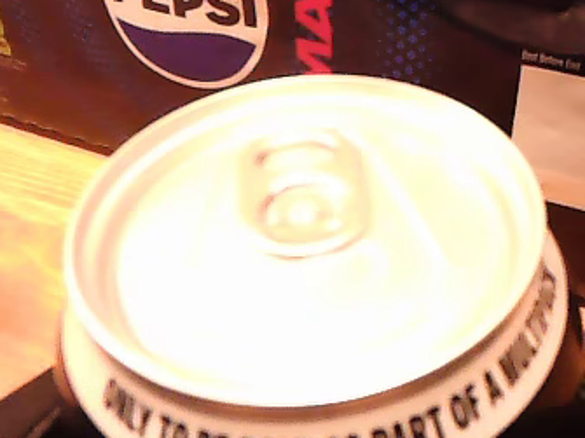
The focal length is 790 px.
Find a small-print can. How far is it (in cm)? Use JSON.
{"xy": [323, 362], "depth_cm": 6.9}
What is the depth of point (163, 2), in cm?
22.8
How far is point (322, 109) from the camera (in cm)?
10.1
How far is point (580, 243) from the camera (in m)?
0.20
